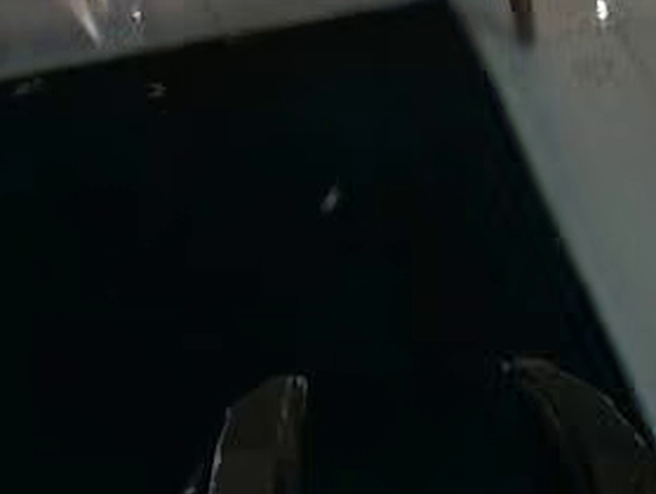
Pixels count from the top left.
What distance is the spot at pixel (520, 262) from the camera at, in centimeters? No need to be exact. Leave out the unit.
106
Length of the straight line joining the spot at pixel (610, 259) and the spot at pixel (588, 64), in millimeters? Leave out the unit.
343
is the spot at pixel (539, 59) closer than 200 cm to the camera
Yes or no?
Yes.
